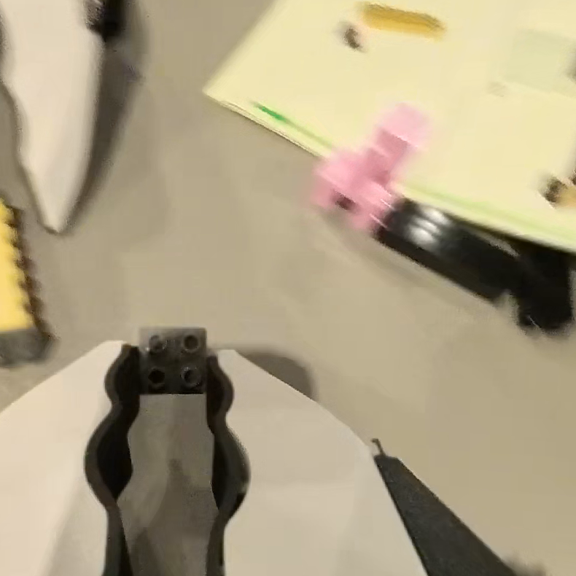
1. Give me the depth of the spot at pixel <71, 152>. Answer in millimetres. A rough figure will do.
175 mm.
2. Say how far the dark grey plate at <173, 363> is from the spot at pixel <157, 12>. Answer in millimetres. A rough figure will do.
172 mm
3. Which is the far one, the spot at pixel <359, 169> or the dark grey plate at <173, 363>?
The spot at pixel <359, 169> is deeper.
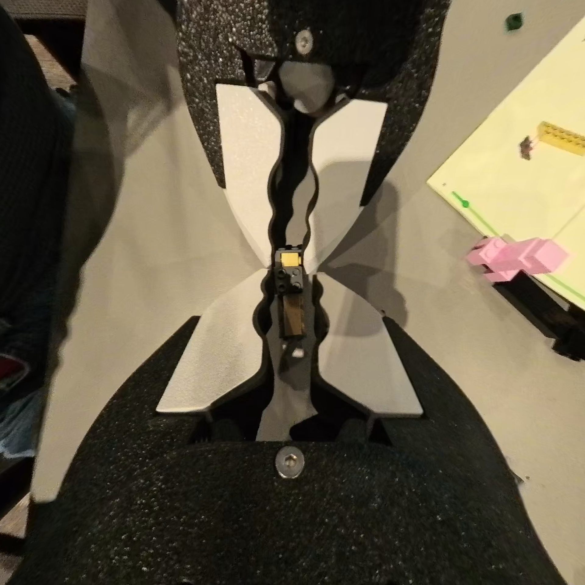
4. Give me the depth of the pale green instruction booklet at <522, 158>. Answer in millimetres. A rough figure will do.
162 mm.
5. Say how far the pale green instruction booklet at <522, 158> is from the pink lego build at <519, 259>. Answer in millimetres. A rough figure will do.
84 mm
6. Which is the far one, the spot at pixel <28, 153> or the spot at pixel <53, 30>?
The spot at pixel <53, 30> is deeper.
